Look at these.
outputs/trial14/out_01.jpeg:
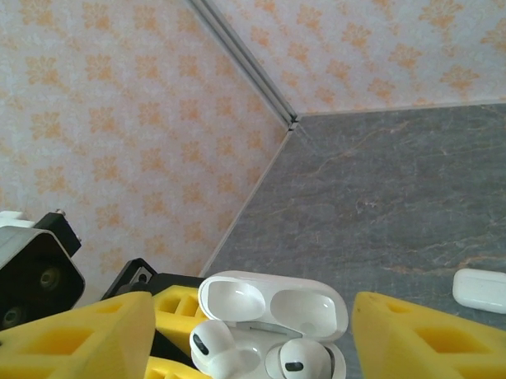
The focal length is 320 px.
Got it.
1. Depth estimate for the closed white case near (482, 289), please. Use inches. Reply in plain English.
The closed white case near (482, 289) has a depth from the camera of 14.1 in.
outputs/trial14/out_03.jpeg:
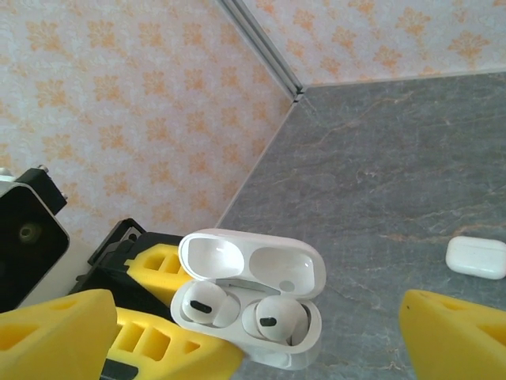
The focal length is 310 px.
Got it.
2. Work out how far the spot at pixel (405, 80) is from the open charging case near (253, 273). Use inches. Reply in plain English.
The vector from the spot at pixel (405, 80) to the open charging case near (253, 273) has a length of 23.8 in.
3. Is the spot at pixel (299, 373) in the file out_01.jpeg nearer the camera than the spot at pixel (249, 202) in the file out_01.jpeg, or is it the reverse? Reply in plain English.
Of the spot at pixel (249, 202) in the file out_01.jpeg and the spot at pixel (299, 373) in the file out_01.jpeg, the one nearer the lens is the spot at pixel (299, 373) in the file out_01.jpeg.
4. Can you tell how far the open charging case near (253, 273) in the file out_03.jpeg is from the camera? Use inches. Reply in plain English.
The range from the camera to the open charging case near (253, 273) in the file out_03.jpeg is 4.6 in.
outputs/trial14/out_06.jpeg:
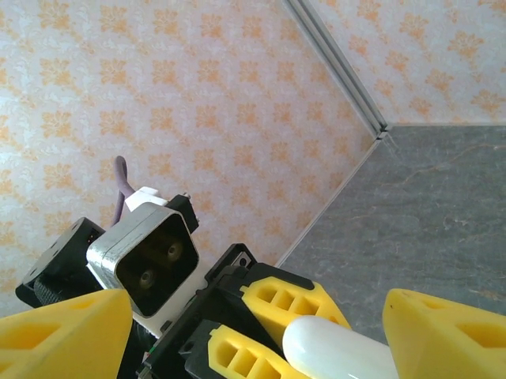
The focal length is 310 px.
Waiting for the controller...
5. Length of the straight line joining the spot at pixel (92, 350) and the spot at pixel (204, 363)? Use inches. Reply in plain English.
In the real scene, the spot at pixel (92, 350) and the spot at pixel (204, 363) are separated by 3.2 in, point to point.
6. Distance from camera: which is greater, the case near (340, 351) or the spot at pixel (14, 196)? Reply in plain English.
Of the case near (340, 351) and the spot at pixel (14, 196), the one sitting further away is the spot at pixel (14, 196).
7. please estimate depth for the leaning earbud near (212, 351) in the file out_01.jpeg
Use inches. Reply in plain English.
Relative to the camera, the leaning earbud near (212, 351) in the file out_01.jpeg sits at a depth of 4.5 in.
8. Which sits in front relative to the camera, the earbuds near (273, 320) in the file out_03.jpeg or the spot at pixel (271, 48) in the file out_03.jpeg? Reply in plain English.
Comparing the earbuds near (273, 320) in the file out_03.jpeg with the spot at pixel (271, 48) in the file out_03.jpeg, the nearer to the camera is the earbuds near (273, 320) in the file out_03.jpeg.
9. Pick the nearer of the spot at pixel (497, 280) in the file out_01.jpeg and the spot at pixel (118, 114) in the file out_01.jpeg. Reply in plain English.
Of the two, the spot at pixel (497, 280) in the file out_01.jpeg and the spot at pixel (118, 114) in the file out_01.jpeg, the one nearest the camera is the spot at pixel (497, 280) in the file out_01.jpeg.
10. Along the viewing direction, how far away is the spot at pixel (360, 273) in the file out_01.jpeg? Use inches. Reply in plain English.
In camera coordinates, the spot at pixel (360, 273) in the file out_01.jpeg has a depth of 18.9 in.
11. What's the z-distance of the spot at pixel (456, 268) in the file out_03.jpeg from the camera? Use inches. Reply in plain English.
From where the picture was taken, the spot at pixel (456, 268) in the file out_03.jpeg is about 14.1 in away.
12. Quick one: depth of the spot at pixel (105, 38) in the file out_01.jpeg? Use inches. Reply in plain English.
The spot at pixel (105, 38) in the file out_01.jpeg lies at roughly 23.7 in from the camera.
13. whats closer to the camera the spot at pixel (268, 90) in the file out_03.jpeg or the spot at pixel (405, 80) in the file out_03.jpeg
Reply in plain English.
Of the spot at pixel (268, 90) in the file out_03.jpeg and the spot at pixel (405, 80) in the file out_03.jpeg, the shallower in depth is the spot at pixel (405, 80) in the file out_03.jpeg.
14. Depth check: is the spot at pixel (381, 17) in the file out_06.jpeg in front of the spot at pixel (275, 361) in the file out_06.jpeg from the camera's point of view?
no
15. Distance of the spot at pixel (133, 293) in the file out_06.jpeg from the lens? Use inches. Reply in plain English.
From the lens, the spot at pixel (133, 293) in the file out_06.jpeg is about 5.4 in away.
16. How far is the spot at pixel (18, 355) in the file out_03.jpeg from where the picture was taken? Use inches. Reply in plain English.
By my estimate, the spot at pixel (18, 355) in the file out_03.jpeg is 2.3 in from the camera.
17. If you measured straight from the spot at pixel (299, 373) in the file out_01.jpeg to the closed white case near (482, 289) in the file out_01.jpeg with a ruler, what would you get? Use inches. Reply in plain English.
Between the spot at pixel (299, 373) in the file out_01.jpeg and the closed white case near (482, 289) in the file out_01.jpeg, the distance is 13.8 in.
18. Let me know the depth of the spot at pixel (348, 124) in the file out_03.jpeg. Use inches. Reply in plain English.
In camera coordinates, the spot at pixel (348, 124) in the file out_03.jpeg has a depth of 24.7 in.
